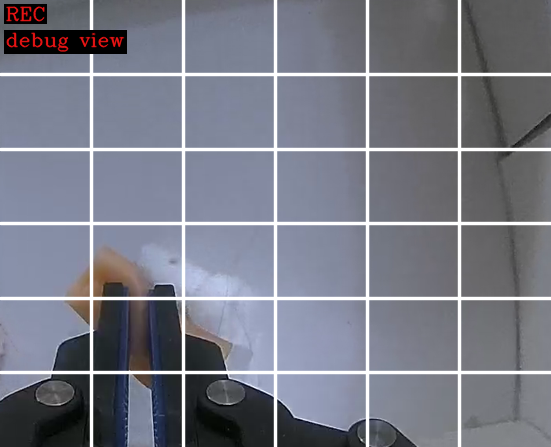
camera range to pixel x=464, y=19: 0.20m
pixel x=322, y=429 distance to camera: 0.08m
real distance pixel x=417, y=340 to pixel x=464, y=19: 0.14m
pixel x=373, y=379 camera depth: 0.18m
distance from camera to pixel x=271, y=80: 0.21m
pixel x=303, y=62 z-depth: 0.20m
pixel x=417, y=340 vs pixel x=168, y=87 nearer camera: pixel x=417, y=340
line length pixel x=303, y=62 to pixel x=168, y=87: 0.06m
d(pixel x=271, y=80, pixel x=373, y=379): 0.13m
